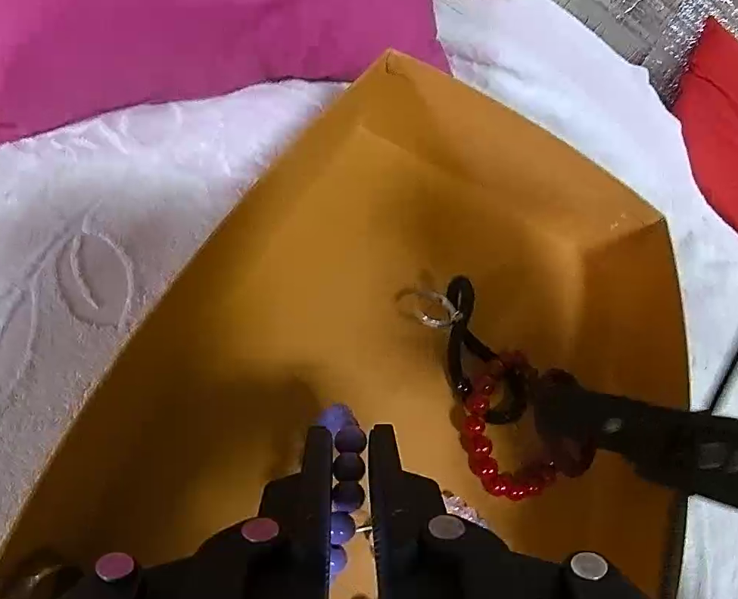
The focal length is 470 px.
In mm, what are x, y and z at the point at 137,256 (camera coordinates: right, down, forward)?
(-102, -20, 187)

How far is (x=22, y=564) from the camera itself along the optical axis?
2.99 inches

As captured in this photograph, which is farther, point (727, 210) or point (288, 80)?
point (727, 210)

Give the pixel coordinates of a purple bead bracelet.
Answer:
(348, 471)

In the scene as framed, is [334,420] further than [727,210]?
No

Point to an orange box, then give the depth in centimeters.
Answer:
[526, 127], 24.6 centimeters

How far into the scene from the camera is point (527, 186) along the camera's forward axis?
0.27 metres

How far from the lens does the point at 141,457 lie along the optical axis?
137 mm

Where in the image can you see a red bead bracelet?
[503, 482]

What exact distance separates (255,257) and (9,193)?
0.443ft

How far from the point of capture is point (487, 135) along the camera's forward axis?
0.26m

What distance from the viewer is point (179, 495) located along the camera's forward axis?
0.14 metres

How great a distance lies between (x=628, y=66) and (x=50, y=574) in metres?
0.72

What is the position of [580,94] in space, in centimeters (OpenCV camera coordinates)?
(24.3, -23.4, 45.3)

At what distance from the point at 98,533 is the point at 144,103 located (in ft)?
0.74

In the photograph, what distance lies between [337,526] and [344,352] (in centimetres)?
8.7

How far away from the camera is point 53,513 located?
89 millimetres

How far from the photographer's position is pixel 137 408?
0.13 metres

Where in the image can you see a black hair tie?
[465, 331]

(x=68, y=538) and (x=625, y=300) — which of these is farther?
(x=625, y=300)

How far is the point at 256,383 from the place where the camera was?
172 mm
